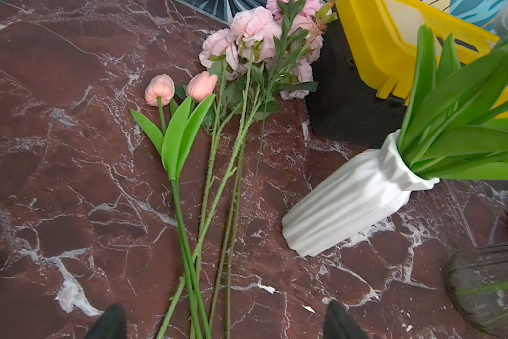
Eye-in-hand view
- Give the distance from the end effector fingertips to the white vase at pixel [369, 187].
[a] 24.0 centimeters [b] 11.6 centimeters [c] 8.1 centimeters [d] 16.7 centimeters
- a
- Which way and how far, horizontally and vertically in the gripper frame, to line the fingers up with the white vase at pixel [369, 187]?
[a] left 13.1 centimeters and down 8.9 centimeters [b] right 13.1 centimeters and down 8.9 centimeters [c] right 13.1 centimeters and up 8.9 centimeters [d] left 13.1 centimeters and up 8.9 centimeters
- b
